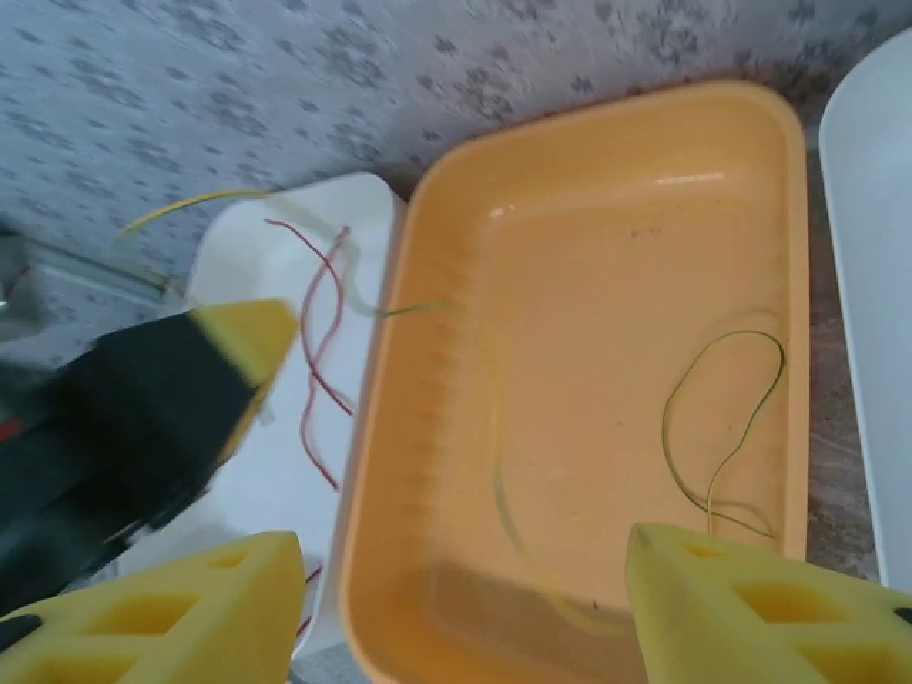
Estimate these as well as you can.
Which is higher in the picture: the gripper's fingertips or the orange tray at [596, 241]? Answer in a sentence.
In the picture, the orange tray at [596, 241] appears higher than the gripper's fingertips.
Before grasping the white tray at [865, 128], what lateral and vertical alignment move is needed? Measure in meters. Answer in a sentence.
Translate 0.199 m right and 0.052 m up.
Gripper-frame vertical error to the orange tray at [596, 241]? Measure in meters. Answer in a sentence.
Shift 0.030 m down.
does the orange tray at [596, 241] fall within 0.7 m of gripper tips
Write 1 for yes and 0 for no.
1
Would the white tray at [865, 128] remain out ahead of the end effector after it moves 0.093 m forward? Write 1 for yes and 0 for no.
1
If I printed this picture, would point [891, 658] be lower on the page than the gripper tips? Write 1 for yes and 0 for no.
1.
